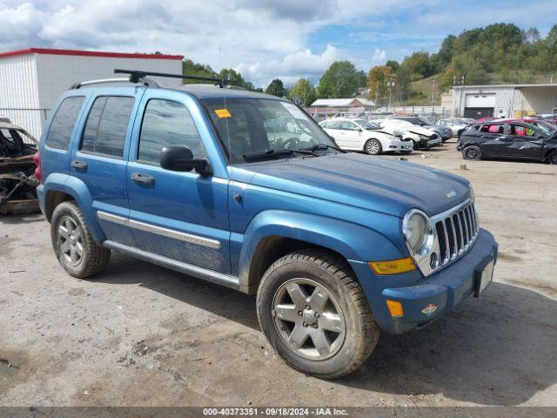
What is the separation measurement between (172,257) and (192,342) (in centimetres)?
74

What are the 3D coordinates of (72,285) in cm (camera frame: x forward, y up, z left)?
(500, -79, 213)

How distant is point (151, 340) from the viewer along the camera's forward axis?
3.83 meters

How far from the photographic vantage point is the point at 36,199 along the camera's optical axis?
323 inches

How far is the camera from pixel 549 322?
13.8ft

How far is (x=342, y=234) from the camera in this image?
2.98 metres

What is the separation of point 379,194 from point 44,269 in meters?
4.15

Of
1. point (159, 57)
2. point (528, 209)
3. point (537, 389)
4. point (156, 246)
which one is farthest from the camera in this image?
point (159, 57)

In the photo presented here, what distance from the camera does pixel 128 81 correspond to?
4.70 meters

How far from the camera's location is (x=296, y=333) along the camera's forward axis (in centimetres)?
333

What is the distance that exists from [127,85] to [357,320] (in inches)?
121

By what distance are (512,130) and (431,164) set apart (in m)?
3.56

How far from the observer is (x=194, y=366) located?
11.4 ft

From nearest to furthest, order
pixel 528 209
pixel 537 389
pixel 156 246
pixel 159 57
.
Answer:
pixel 537 389
pixel 156 246
pixel 528 209
pixel 159 57

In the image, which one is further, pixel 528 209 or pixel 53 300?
pixel 528 209

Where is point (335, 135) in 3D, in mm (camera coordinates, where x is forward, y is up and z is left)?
(20250, 3081, -2389)

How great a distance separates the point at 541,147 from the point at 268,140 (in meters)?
15.5

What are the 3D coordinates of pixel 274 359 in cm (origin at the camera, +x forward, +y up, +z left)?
(356, -111, 3)

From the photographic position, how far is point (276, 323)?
3424mm

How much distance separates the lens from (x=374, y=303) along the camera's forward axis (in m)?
2.95

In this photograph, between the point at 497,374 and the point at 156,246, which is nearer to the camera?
the point at 497,374

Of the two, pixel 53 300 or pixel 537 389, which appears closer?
pixel 537 389

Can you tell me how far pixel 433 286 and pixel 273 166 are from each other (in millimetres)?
1423
